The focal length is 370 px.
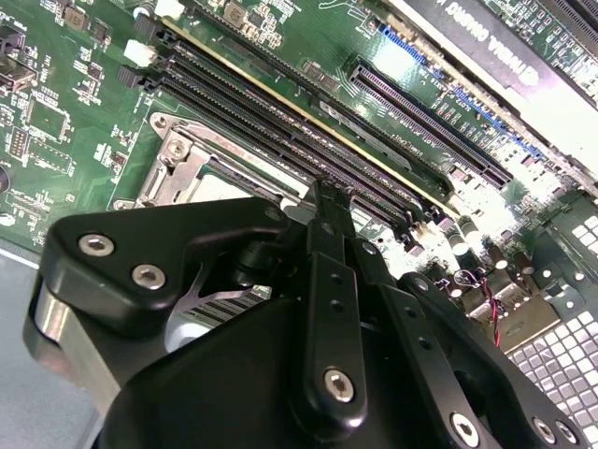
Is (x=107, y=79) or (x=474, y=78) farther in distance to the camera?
(x=107, y=79)

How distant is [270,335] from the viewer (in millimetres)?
78

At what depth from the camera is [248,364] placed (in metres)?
0.069

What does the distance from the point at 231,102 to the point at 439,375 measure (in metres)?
0.130

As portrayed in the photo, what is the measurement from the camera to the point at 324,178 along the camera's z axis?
0.588 ft

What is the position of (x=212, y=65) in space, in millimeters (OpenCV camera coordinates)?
(-35, -64, 151)

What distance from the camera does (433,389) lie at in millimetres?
70

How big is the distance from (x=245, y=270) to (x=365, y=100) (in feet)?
0.312

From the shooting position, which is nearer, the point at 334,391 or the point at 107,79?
the point at 334,391

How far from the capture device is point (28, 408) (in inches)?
6.61

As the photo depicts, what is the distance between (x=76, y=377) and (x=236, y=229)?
0.049m

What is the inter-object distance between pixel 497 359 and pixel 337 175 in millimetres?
109

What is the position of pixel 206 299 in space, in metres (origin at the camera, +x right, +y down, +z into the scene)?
(-0.026, 0.022, 0.105)

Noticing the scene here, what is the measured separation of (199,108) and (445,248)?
0.481 ft

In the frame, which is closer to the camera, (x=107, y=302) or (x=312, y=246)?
(x=107, y=302)

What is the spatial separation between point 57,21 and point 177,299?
5.53 inches

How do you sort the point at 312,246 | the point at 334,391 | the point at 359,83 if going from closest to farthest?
the point at 334,391, the point at 312,246, the point at 359,83

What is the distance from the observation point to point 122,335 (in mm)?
72

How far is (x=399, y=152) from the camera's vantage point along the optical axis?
17.0 cm

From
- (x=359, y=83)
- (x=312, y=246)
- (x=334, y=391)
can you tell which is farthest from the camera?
(x=359, y=83)

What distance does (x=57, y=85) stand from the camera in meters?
0.161

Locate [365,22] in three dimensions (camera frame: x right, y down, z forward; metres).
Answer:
(0.027, -0.077, 0.143)

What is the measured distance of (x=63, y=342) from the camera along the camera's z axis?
2.98 inches
